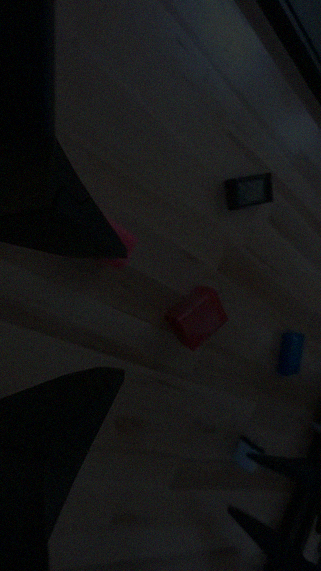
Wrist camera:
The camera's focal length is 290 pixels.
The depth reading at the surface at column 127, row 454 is 31.7 cm.
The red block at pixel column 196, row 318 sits 30.5 cm from the camera.
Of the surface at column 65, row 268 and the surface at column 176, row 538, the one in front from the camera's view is the surface at column 65, row 268.
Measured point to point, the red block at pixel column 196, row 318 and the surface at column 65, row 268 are 14.1 cm apart.
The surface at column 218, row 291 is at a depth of 35.0 cm.
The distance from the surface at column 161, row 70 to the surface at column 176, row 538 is 54.8 cm.
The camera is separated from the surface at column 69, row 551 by 29.6 cm.
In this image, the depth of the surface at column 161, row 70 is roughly 26.9 cm.
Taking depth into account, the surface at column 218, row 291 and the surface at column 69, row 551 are 32.0 cm apart.
